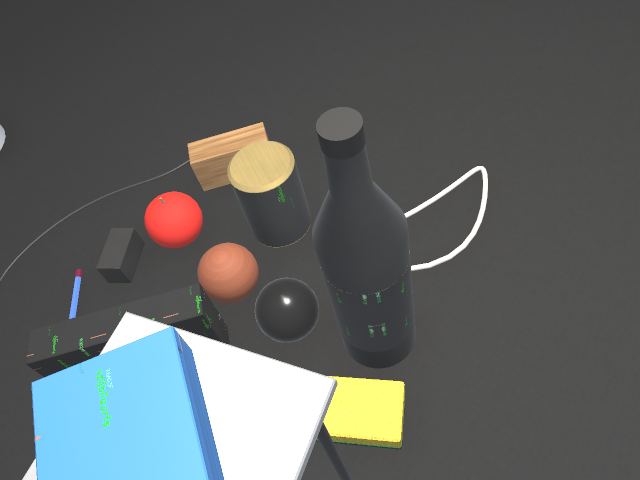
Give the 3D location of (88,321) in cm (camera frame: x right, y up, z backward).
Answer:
(-22.3, -7.8, -56.8)

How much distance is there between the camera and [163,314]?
0.558 metres

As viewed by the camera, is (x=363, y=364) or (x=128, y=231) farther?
(x=128, y=231)

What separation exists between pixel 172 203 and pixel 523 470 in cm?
45.8

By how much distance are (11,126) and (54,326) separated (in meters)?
0.488

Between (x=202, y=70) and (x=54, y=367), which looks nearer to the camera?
(x=54, y=367)

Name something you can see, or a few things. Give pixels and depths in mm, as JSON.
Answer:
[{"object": "block", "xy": [120, 255], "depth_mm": 690}, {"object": "ball", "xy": [286, 310], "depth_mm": 577}]

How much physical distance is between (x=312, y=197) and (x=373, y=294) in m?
0.285

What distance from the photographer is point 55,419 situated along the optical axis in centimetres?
25.4

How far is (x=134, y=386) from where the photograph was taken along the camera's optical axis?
257 millimetres

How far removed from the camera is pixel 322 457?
0.552 meters

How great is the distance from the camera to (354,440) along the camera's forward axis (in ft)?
1.770

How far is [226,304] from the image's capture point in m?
0.666

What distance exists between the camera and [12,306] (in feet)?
2.344

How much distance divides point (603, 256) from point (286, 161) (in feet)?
1.148

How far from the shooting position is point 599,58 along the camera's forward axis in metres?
0.792

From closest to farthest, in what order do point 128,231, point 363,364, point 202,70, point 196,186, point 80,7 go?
point 363,364, point 128,231, point 196,186, point 202,70, point 80,7

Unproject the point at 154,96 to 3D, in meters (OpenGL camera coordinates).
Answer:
(-0.253, 0.220, -0.902)
